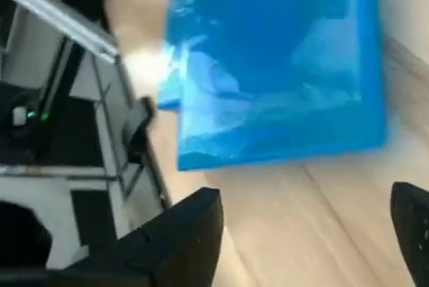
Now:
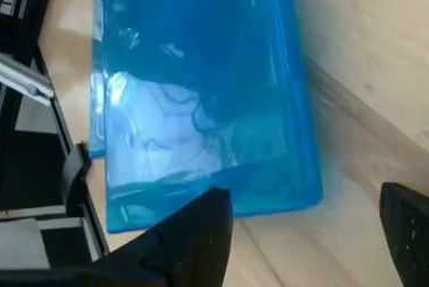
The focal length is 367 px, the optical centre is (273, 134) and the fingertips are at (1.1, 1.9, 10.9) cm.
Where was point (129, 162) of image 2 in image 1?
[204, 108]
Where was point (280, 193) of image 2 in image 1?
[346, 134]
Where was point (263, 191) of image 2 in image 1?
[331, 133]
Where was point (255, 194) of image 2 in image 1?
[323, 135]
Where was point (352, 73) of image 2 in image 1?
[420, 41]
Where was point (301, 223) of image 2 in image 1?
[364, 167]
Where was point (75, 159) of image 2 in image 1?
[139, 111]
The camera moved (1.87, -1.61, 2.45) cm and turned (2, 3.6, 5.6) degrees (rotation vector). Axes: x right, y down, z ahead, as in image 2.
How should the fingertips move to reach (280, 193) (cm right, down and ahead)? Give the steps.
Match in image 1: (346, 134)
Lens distortion: small
With the camera's turn undone = (346, 134) rotated by (-2, -3.6, -5.6) degrees = (323, 141)
Shift in y = 141 - 193 = -52 px
Pixels from centre = 141 - 134 = 7 px
Depth = (focal length * move down - pixels from centre * move ahead) / shift = (367 * (-1.61) - 7 * 2.45) / (-52) = (-590.87 - 17.15) / (-52) = -608.02 / (-52) = 11.7 cm
Right of the camera = (x - centre x) * depth / focal length = (280 - 273) * 11.7 / 367 = 0.2 cm
Down from the camera = (y - centre y) * depth / focal length = (193 - 134) * 11.7 / 367 = 1.9 cm
From the fingertips = (right, down, depth) - fingertips = (0.2, 1.9, 11.7) - (1.1, 1.9, 10.9) = (-0.9, 0.0, 0.8) cm
Between the fingers? maybe
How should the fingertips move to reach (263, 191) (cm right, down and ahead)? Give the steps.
Match in image 1: (331, 133)
Lens distortion: small
With the camera's turn undone = (331, 133) rotated by (-2, -3.6, -5.6) degrees = (308, 141)
Shift in y = 141 - 191 = -50 px
Pixels from centre = 141 - 134 = 7 px
Depth = (focal length * move down - pixels from centre * move ahead) / shift = (367 * (-1.61) - 7 * 2.45) / (-50) = (-590.87 - 17.15) / (-50) = -608.02 / (-50) = 12.2 cm
Right of the camera = (x - centre x) * depth / focal length = (263 - 273) * 12.2 / 367 = -0.3 cm
Down from the camera = (y - centre y) * depth / focal length = (191 - 134) * 12.2 / 367 = 1.9 cm
From the fingertips = (right, down, depth) - fingertips = (-0.3, 1.9, 12.2) - (1.1, 1.9, 10.9) = (-1.4, 0.0, 1.3) cm
Between the fingers? maybe
